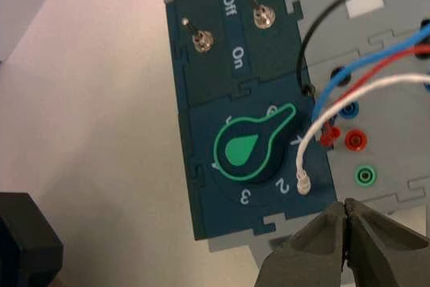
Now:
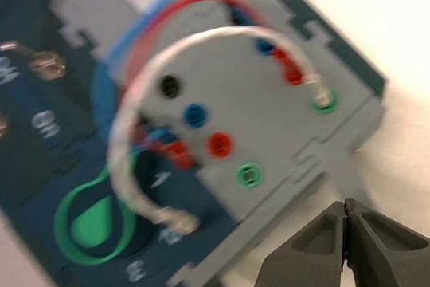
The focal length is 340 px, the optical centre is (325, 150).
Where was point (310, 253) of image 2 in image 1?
on the gripper
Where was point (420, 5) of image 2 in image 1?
out of view
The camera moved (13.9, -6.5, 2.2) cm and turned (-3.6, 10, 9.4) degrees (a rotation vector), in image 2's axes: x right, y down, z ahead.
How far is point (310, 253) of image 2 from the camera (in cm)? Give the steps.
Same point in image 1: it moves with the camera, so can't triangulate
Depth by eye ≈ 8.7 cm
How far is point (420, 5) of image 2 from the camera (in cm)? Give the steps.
Same point in image 1: out of view, so can't triangulate
Depth by eye ≈ 26.5 cm
